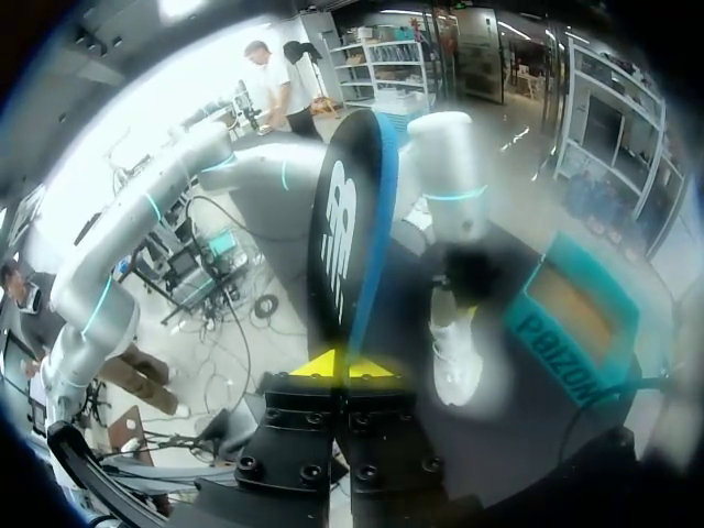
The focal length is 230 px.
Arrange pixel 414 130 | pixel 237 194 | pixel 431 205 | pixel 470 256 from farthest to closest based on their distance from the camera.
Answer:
pixel 237 194 → pixel 470 256 → pixel 431 205 → pixel 414 130

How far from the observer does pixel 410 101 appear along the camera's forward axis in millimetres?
2040

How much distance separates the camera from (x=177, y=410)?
1.212 m

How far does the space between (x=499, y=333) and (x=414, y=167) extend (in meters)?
0.481

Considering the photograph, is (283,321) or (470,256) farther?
(283,321)

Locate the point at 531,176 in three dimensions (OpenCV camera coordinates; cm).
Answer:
(220.1, -105.7, 190.1)

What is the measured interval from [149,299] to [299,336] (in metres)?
2.297

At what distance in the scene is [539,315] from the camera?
1.172 ft

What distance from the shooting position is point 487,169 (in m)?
2.109

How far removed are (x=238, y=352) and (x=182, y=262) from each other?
894mm

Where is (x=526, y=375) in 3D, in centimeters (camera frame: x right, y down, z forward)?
(45.5, 27.2, 39.7)

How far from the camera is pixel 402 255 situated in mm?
708

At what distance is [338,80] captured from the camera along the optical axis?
381.1 centimetres

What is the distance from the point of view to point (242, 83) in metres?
1.076

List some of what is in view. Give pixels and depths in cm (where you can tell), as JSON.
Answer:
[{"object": "shoe", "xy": [455, 365], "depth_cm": 41.5}, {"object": "insole", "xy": [347, 248]}]

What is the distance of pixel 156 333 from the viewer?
1.787m

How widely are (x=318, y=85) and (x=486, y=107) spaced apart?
11.667 feet

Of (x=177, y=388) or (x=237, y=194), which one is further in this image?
(x=177, y=388)
